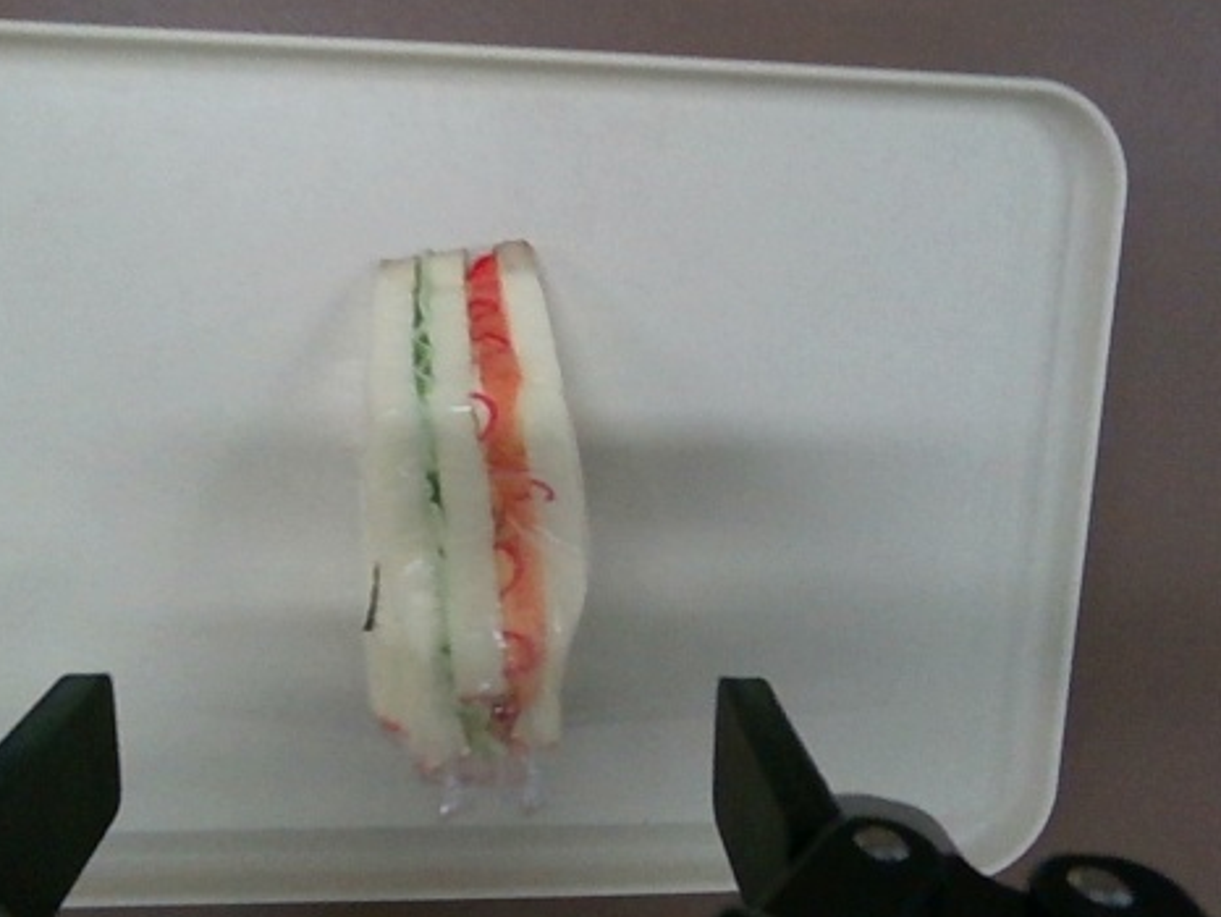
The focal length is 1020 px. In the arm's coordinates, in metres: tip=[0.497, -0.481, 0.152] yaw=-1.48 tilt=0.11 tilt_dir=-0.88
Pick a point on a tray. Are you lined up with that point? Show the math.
Tray: pixel (834, 281)
Where the gripper would land: (416, 543)
Gap right in the image ≈ 0.131 m
Gap up in the image ≈ 0.062 m
Image right, in the arm's axes = (cos(yaw), sin(yaw)) = (cos(-1.48), sin(-1.48)) = (0.091, -0.996)
Image up, in the arm's axes = (-sin(yaw), cos(yaw)) = (0.996, 0.091)
Move = gap right × image right + gap up × image up = 0.131 × (0.091, -0.996) + 0.062 × (0.996, 0.091) = (0.074, -0.125) m
Goal = tip + move = (0.497, -0.481) + (0.074, -0.125) = (0.571, -0.606) m
Distance to move = √(0.074² + (-0.125)²) = 0.145 m
Lined up (within 0.02 m)? 0.145 ≥ 0.02, so no
